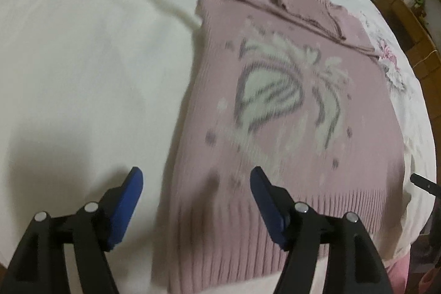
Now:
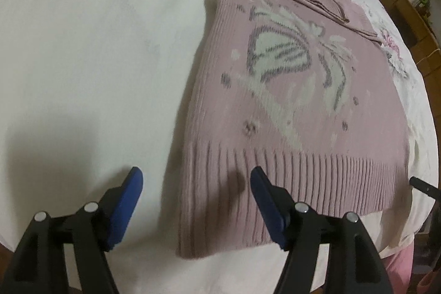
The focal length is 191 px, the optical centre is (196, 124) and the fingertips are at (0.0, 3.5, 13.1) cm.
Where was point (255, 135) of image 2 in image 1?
[240, 189]
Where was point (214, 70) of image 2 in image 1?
[198, 129]
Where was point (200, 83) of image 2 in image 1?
[184, 147]
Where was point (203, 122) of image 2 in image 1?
[187, 185]
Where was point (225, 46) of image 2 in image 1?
[211, 96]
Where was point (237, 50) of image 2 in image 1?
[225, 99]
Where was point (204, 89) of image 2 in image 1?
[188, 152]
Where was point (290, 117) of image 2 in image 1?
[277, 166]
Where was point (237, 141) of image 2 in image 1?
[222, 197]
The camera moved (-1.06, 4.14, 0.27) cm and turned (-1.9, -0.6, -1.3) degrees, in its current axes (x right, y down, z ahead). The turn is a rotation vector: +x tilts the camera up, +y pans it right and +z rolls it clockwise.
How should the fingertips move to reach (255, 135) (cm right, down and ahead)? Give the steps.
In image 1: (240, 189)
Lens distortion: too large to triangulate
Depth by eye ≈ 14.6 cm
Right of the camera ≈ 4.7 cm
Down from the camera ≈ 0.9 cm
From the fingertips = (right, down, depth) - fingertips = (4.7, 0.9, 14.6) - (0.0, 3.5, 13.1) = (4.7, -2.6, 1.5) cm
Between the fingers? no
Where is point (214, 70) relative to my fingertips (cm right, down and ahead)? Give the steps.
In image 1: (198, 129)
Lens distortion: small
With the camera's turn undone = (198, 129) rotated by (1.9, 0.6, 1.3) degrees = (200, 123)
Shift in y = 123 - 70 = 53 px
Pixels from centre = 123 - 124 = -1 px
Depth = (focal length * move down - pixels from centre * move ahead) / shift = (191 * 4.14 - (-1) * 0.27) / 53 = (790.74 - (-0.27)) / 53 = 791.01 / 53 = 14.9 cm
Right of the camera ≈ 1.4 cm
Down from the camera ≈ -4.4 cm
From the fingertips = (right, down, depth) - fingertips = (1.4, -4.4, 14.9) - (0.0, 3.5, 13.1) = (1.4, -7.9, 1.8) cm
Between the fingers? no
